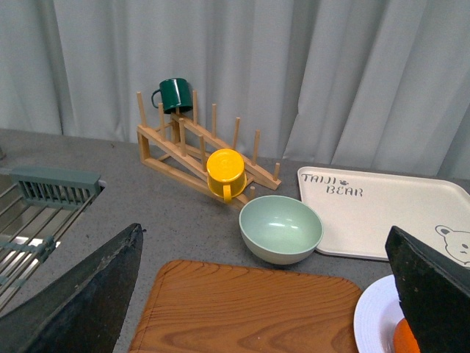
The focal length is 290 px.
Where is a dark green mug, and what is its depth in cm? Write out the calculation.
Location: (175, 94)
Opposite edges: (170, 79), (172, 112)
Size in pixels = √((172 − 170)² + (112 − 79)²) = 33 px
Physical size ≈ 7.7 cm
Distance = focal length × physical size / size in pixels = 290 × 7.7 / 33 = 67.7 cm
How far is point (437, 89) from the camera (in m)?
0.63
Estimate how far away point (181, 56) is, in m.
0.67
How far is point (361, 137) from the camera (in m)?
0.70
